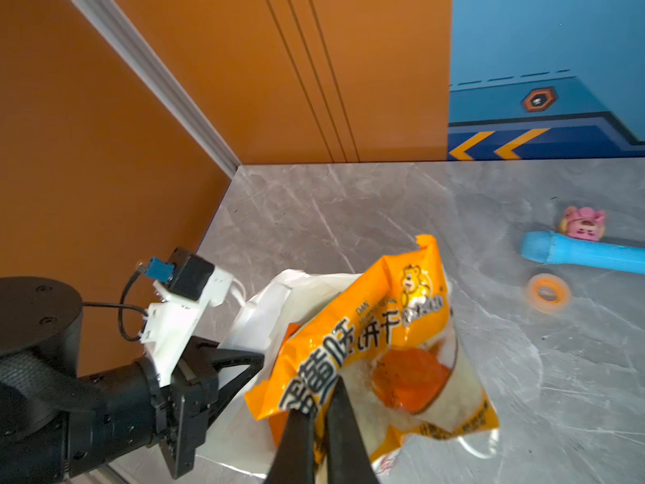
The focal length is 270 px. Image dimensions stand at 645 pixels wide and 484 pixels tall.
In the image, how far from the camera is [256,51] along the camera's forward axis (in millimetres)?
515

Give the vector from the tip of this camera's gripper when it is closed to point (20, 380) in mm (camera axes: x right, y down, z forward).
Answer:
(-143, 14, 35)

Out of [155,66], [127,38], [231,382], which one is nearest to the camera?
[231,382]

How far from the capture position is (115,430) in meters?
0.185

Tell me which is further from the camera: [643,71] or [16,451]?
[643,71]

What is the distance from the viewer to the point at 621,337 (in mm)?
366

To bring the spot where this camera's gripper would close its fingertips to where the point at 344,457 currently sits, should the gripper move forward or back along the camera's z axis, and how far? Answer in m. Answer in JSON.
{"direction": "back", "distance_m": 0.033}

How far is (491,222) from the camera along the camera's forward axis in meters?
0.492

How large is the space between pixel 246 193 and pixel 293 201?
16.4 centimetres

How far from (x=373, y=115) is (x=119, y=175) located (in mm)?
558

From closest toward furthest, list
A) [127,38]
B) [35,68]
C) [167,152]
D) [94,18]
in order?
[35,68] → [94,18] → [127,38] → [167,152]

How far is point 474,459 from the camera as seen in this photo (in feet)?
1.192

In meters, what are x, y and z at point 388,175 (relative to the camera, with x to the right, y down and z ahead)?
(0.151, -0.143, 0.619)

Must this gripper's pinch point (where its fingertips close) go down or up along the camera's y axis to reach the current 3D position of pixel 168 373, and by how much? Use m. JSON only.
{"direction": "down", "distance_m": 0.046}

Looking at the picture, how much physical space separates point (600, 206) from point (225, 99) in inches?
30.09

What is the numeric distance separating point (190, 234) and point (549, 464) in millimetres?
811

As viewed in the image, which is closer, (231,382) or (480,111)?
(231,382)

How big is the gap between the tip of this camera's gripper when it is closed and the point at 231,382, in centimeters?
21.5

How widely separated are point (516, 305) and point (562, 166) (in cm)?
26.6

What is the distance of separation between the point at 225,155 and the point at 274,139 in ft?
0.627

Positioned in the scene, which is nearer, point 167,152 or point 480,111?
point 480,111

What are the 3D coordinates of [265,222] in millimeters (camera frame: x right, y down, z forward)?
(-144, -47, 687)

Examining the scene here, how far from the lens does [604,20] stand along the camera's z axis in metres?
0.342

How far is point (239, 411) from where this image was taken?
0.284 m

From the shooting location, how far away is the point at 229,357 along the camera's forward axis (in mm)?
254

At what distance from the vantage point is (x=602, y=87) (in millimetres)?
404

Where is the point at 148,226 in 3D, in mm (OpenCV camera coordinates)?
(-419, -36, 650)
